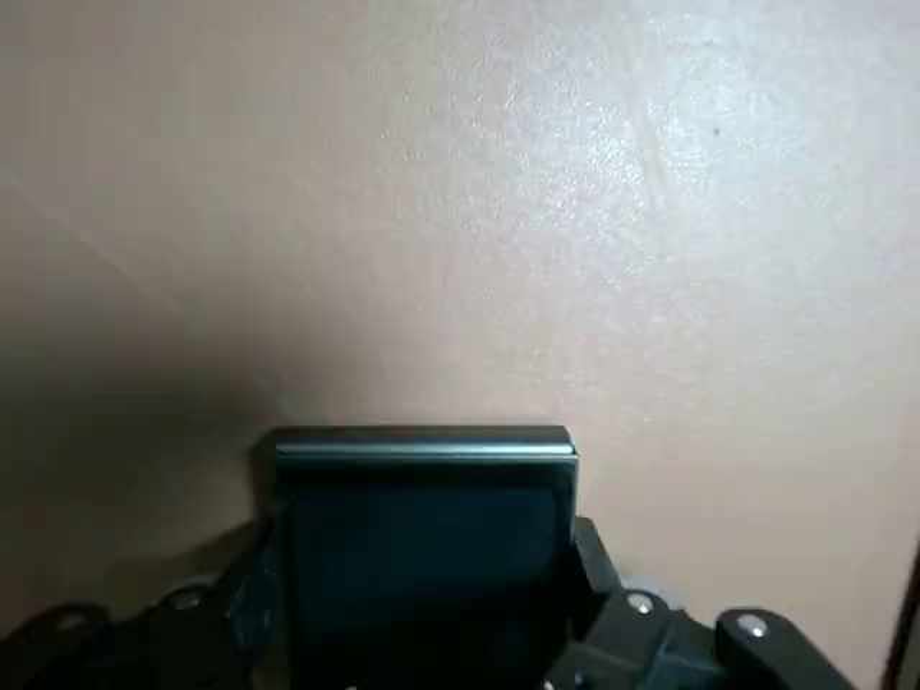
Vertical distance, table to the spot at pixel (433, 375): 0 millimeters
